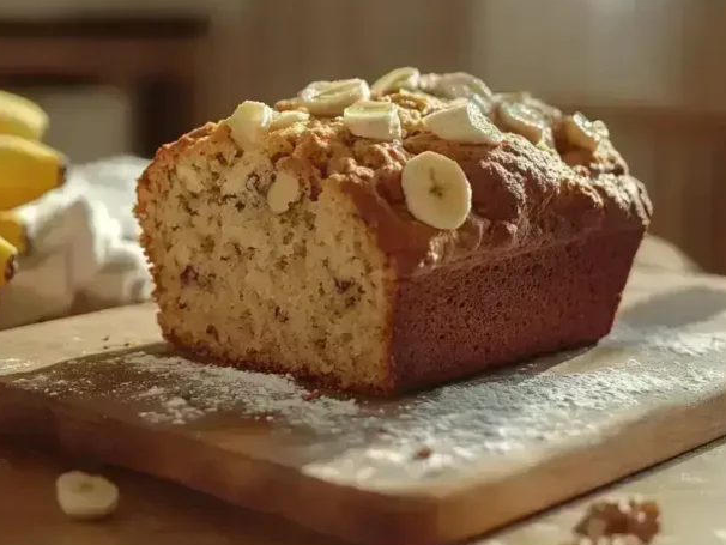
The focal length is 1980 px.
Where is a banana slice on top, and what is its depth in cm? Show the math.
Position in the image: (461, 125)
Opposite edges: (427, 114), (502, 134)
Span in the image = √((502 − 427)² + (134 − 114)²) = 78 px
Actual span ≈ 3.2 cm
Depth = focal length × actual span ÷ span in the image = 1980 × 3.2 ÷ 78 = 81.2 cm
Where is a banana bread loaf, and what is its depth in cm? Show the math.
Position in the image: (391, 234)
Opposite edges: (144, 244), (648, 218)
Span in the image = √((648 − 144)² + (244 − 218)²) = 505 px
Actual span ≈ 20.4 cm
Depth = focal length × actual span ÷ span in the image = 1980 × 20.4 ÷ 505 = 80.0 cm
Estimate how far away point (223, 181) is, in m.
0.80
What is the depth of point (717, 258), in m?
1.32
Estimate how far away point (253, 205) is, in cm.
79.4
